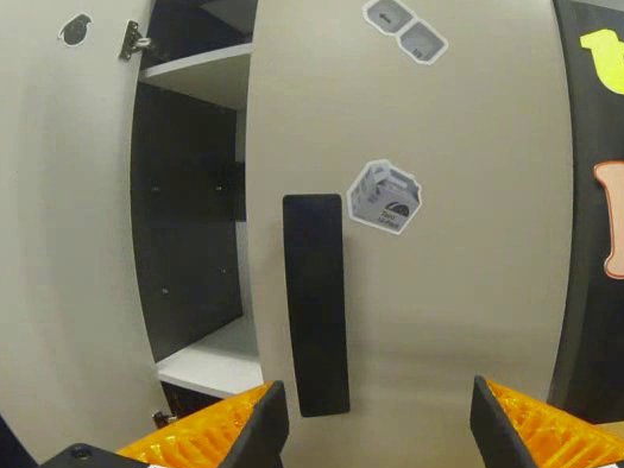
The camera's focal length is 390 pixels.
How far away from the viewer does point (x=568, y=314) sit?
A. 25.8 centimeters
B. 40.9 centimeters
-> A
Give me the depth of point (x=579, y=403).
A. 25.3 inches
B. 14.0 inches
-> A
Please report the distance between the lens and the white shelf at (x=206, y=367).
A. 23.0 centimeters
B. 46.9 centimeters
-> B
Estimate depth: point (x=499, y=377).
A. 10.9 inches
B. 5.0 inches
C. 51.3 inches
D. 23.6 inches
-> A
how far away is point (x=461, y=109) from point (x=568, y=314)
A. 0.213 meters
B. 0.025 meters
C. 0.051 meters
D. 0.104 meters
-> A
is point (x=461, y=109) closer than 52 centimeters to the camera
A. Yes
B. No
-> A
